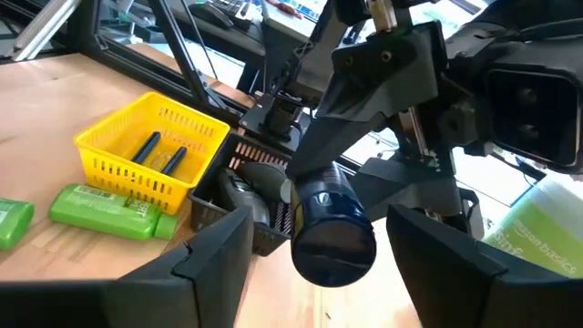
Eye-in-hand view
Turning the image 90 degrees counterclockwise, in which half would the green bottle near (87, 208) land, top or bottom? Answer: bottom
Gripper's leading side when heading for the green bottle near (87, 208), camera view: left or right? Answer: left
